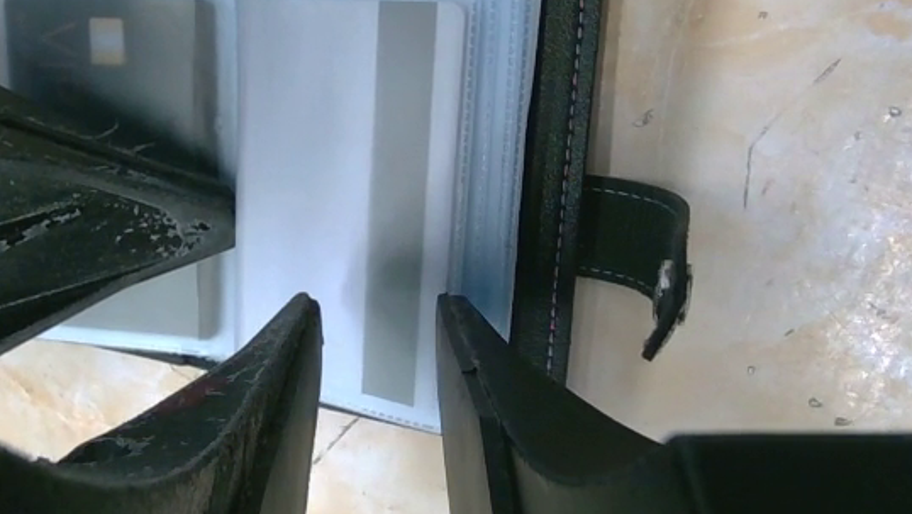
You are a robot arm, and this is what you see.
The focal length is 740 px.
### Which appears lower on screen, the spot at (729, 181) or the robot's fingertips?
the robot's fingertips

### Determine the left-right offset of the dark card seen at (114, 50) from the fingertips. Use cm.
6.5 cm left

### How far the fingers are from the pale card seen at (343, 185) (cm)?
2.8 cm

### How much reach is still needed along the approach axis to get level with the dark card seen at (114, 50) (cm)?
6.3 cm

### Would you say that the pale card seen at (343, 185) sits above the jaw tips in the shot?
yes

